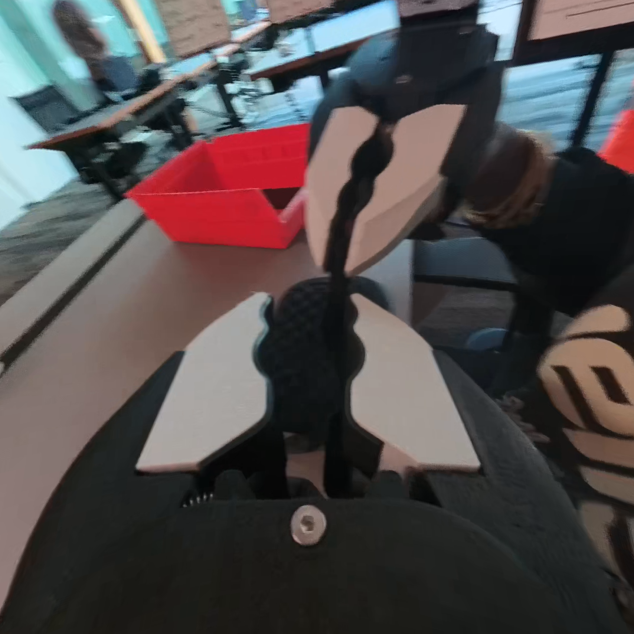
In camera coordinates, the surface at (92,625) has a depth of 0.04 m.
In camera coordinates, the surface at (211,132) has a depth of 3.96 m.
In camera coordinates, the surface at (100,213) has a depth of 3.06 m.
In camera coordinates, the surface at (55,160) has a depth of 4.28 m.
